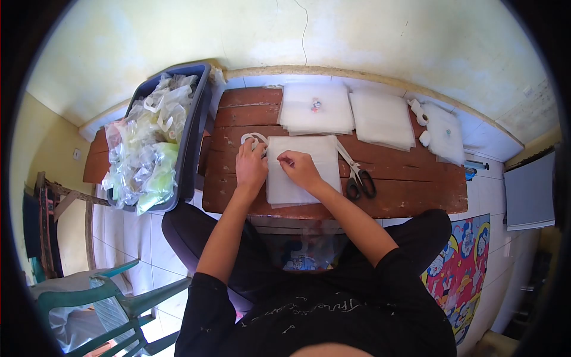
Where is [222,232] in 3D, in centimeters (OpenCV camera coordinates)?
(-13.6, 9.6, 35.0)

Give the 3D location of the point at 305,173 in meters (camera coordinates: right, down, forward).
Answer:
(0.039, -0.029, 0.421)

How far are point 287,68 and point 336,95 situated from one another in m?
0.190

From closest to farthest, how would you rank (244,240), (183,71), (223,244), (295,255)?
(223,244) < (183,71) < (244,240) < (295,255)

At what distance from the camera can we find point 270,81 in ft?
1.829

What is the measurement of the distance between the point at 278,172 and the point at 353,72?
436 mm

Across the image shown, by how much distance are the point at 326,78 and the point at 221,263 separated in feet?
2.049

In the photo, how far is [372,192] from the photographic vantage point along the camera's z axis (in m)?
0.479

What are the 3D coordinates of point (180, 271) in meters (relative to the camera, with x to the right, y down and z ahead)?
(-0.553, 0.441, 0.738)

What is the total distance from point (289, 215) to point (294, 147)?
19.5 cm

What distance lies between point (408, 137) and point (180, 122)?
0.695m

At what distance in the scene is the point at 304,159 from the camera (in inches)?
16.78

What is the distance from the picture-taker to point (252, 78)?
54.6cm

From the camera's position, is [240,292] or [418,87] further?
[418,87]

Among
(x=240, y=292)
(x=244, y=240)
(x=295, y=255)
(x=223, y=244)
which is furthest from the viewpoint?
(x=295, y=255)

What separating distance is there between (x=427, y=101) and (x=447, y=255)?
0.845 m

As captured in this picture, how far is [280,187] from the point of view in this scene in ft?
1.651

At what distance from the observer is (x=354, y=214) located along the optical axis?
0.377m

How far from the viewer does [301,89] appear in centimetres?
54.4

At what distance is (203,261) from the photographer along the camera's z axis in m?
0.322

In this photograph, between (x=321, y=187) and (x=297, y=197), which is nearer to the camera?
(x=321, y=187)

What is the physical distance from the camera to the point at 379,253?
333mm
